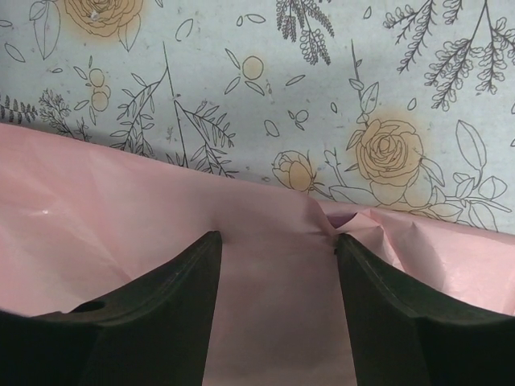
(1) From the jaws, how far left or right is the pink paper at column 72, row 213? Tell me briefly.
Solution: Estimate: 0.097 m left.
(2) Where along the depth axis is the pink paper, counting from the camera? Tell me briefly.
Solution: Estimated at 0.158 m.
